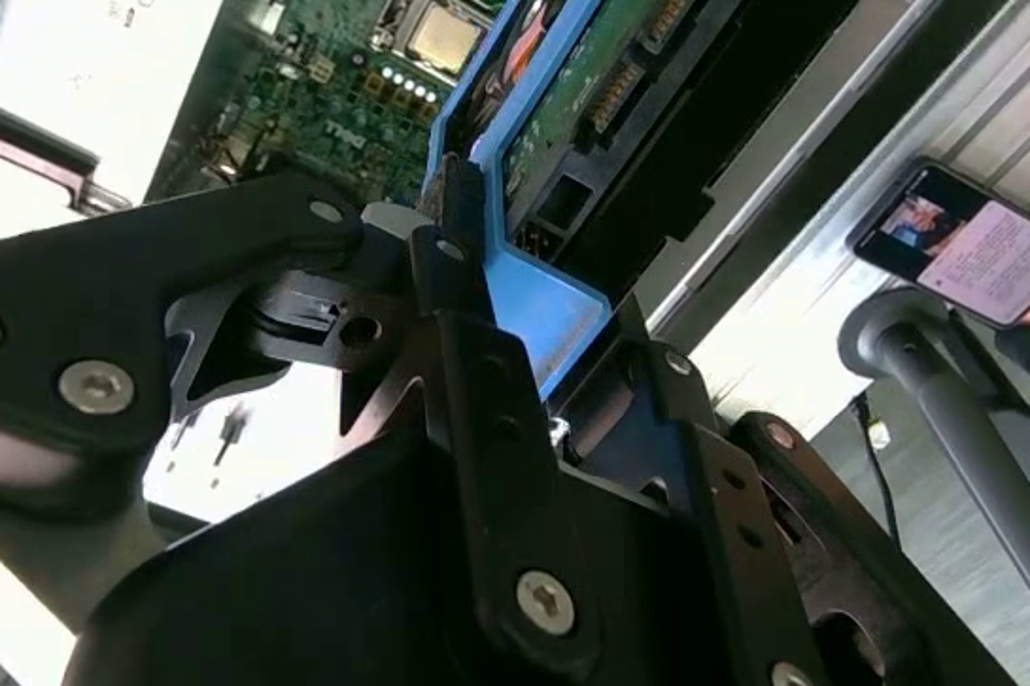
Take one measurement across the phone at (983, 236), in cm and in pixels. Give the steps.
Physical size ≈ 8.0 cm
Opposite edges: (951, 302), (1001, 200)
Size in pixels = sqrt((1001 - 951)^2 + (302 - 200)^2) = 114 px
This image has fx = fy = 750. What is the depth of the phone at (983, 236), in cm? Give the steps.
Depth = focal length * physical size / size in pixels = 750 * 8.0 / 114 = 52.6 cm
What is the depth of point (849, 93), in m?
0.30
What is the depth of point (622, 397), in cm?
12.5
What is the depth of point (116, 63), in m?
0.30
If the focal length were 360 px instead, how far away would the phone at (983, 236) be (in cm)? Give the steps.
Depth = focal length * physical size / size in pixels = 360 * 8.0 / 114 = 25.3 cm
